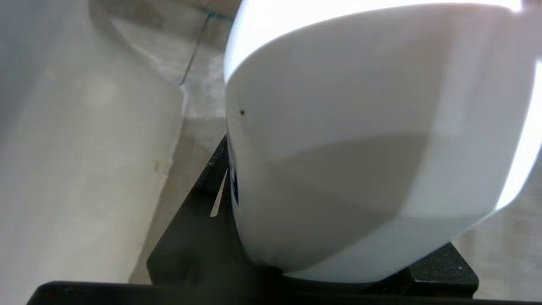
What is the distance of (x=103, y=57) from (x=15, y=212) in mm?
246

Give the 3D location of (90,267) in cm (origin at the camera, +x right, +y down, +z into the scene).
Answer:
(-21.9, 14.1, 32.8)

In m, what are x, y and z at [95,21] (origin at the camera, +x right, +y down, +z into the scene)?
(-0.287, -0.213, 0.440)

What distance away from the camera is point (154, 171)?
14.77 inches

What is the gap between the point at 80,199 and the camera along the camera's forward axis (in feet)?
1.146

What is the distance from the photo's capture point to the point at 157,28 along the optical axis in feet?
1.483

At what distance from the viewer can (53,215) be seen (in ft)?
1.110

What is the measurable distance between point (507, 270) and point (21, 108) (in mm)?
706

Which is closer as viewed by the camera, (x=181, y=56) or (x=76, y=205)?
(x=76, y=205)

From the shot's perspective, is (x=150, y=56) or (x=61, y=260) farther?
(x=150, y=56)

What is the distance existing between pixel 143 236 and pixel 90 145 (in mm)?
149

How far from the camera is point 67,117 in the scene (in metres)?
0.382

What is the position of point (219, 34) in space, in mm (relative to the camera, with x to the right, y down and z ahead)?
(-88, -202, 464)

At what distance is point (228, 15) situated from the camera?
1.556ft

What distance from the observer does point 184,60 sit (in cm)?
44.2

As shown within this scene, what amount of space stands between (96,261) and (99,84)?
25.2cm

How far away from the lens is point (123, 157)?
375 mm

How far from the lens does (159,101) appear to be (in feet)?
1.349

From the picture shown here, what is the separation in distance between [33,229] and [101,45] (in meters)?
0.282

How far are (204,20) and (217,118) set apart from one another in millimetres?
186

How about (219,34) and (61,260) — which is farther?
(219,34)
